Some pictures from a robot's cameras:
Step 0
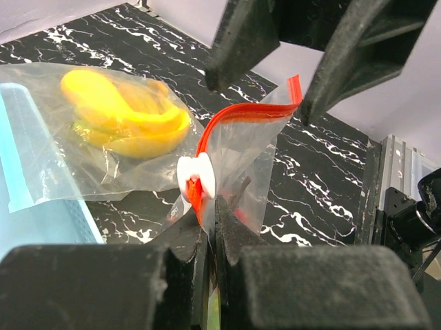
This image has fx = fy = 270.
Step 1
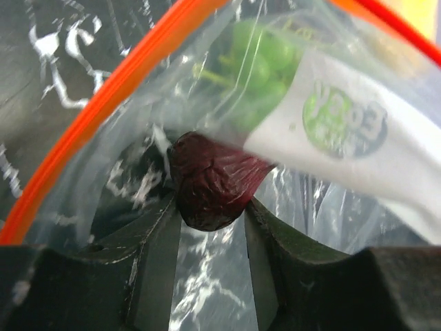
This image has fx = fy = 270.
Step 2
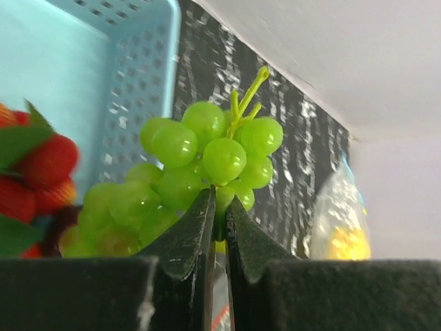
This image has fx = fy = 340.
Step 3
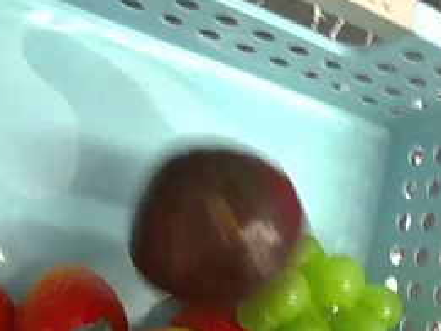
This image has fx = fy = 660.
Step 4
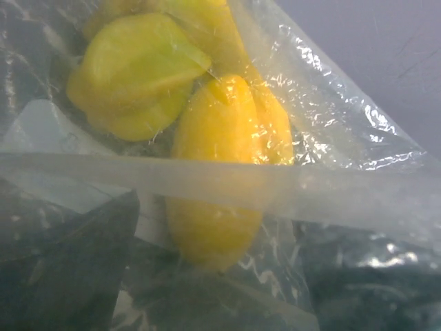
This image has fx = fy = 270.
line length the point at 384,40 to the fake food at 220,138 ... 49cm
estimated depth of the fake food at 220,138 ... 15cm
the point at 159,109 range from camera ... 15cm
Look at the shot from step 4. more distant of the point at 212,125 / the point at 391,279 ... The point at 212,125
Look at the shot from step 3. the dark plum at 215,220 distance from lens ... 20cm
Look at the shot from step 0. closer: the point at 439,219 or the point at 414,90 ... The point at 439,219
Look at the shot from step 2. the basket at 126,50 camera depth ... 30cm
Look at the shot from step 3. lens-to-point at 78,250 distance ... 25cm
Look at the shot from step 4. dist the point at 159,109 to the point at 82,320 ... 11cm
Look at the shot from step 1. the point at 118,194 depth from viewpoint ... 13cm
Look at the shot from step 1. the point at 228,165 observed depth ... 12cm
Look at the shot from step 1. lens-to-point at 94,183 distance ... 12cm
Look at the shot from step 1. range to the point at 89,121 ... 12cm
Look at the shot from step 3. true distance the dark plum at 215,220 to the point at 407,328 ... 11cm
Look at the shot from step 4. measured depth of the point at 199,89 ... 16cm
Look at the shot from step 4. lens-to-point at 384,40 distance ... 48cm
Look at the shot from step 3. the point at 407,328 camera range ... 26cm
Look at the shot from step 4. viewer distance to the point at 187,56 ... 16cm
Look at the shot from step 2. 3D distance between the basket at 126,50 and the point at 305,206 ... 45cm
